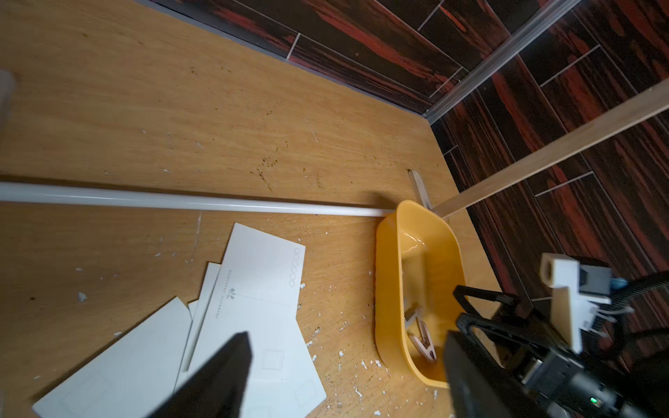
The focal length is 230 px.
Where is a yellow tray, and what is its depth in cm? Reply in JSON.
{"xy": [419, 260], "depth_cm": 44.4}
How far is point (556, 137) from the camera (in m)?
0.542
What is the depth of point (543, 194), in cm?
56.5
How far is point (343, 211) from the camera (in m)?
0.355
